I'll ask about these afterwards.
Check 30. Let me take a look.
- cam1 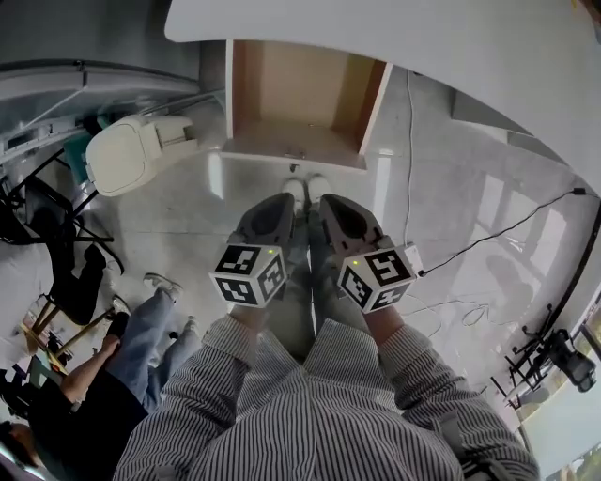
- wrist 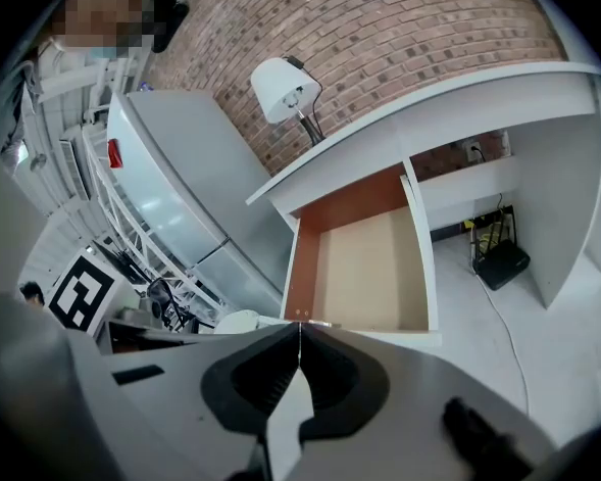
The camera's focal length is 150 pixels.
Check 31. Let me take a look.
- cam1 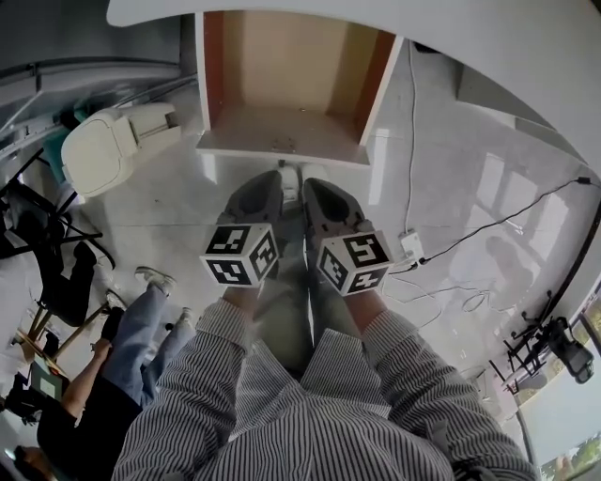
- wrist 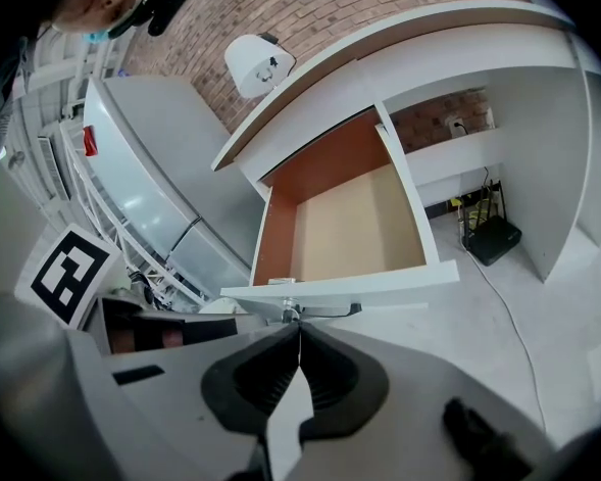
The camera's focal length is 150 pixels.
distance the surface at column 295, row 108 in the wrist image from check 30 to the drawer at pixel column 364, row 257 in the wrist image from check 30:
557 mm
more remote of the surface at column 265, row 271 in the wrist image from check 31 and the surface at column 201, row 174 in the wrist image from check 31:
the surface at column 201, row 174 in the wrist image from check 31
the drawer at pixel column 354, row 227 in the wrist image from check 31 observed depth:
303 mm
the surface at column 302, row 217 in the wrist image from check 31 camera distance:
427 mm
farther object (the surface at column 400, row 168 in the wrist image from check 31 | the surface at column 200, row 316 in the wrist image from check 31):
the surface at column 400, row 168 in the wrist image from check 31
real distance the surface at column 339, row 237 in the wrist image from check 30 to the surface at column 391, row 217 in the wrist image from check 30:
155 mm
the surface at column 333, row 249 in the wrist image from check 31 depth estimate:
319 mm
